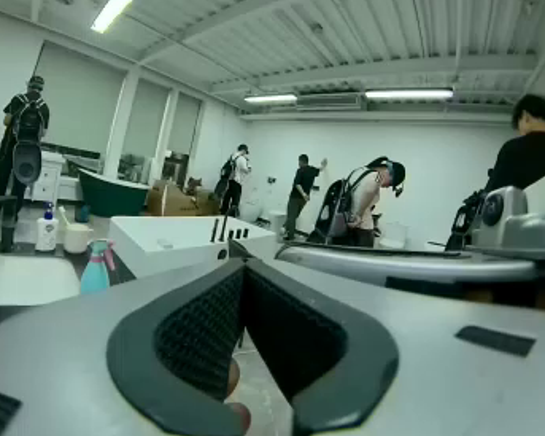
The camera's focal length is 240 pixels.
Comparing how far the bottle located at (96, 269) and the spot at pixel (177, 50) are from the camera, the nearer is the bottle located at (96, 269).
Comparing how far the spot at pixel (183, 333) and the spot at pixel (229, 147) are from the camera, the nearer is the spot at pixel (183, 333).
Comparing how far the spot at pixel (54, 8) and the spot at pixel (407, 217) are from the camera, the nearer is the spot at pixel (54, 8).
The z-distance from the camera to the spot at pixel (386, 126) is 13.0 ft.
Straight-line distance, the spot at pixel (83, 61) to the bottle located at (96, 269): 14.2 ft.
